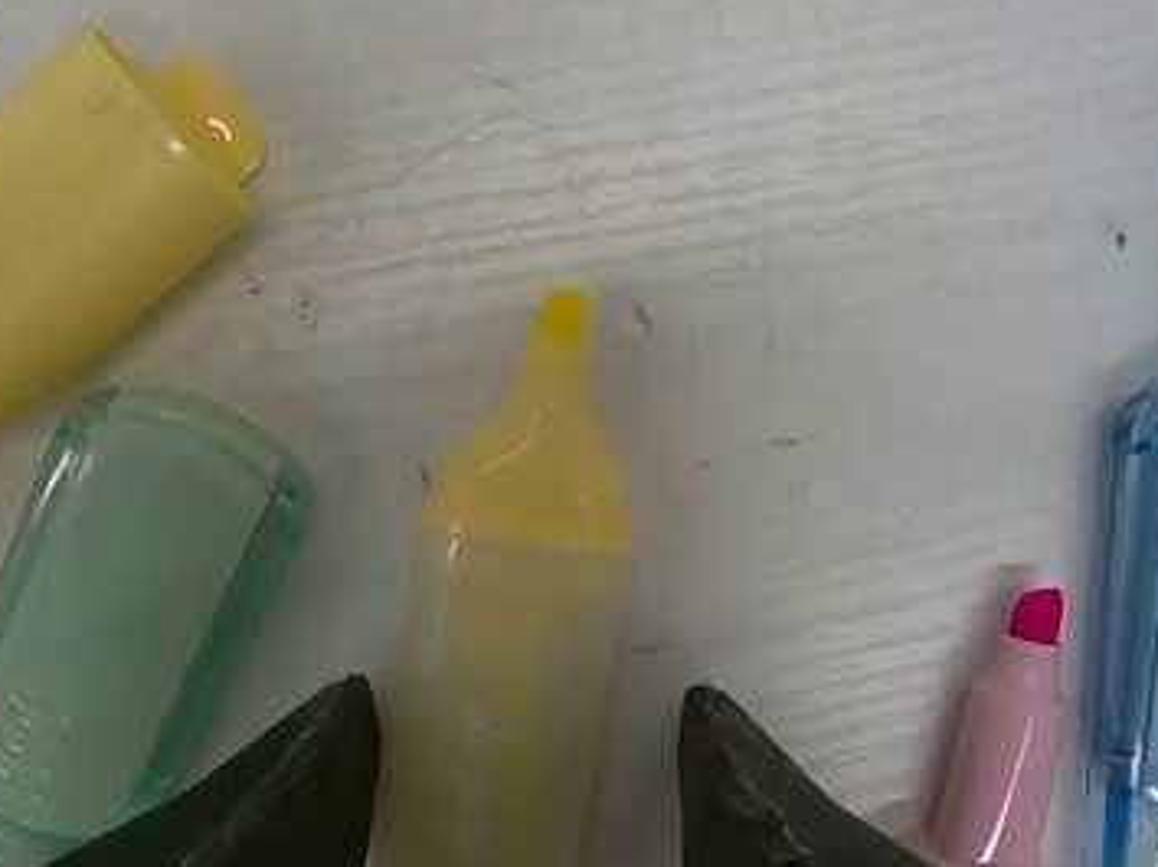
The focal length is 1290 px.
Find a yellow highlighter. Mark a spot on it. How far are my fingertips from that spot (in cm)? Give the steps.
Where the fingertips would meet: at (525, 721), depth ≈ 14.9 cm
Yellow highlighter: at (495, 714), depth ≈ 13.9 cm
Forward = object depth − fingertip depth = 13.9 − 14.9 = -1.0 cm
Right of the fingertips ≈ -0.3 cm
Down from the fingertips ≈ -0.2 cm
Straight-line distance = √(forward² + right² + down²) = √((-1.0)² + (-0.3)² + (-0.2)²) = 1.1 cm
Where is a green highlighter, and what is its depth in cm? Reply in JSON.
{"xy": [168, 512], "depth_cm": 13.3}
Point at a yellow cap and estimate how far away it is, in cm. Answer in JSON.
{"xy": [1, 273], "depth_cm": 12.6}
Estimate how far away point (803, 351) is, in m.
0.143
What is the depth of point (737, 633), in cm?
14.9
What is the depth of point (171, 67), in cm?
13.1
